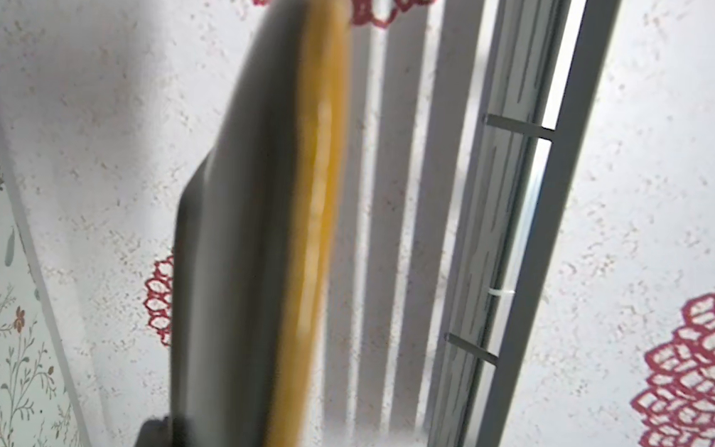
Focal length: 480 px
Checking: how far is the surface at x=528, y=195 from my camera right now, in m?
roughly 0.413 metres
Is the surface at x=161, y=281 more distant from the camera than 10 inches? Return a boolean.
true
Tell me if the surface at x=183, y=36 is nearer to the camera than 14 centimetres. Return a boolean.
false
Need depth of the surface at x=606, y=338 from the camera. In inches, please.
roughly 21.6 inches
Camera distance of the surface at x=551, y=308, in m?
roughly 0.523 metres
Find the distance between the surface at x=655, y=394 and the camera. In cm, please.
roughly 59.2 centimetres
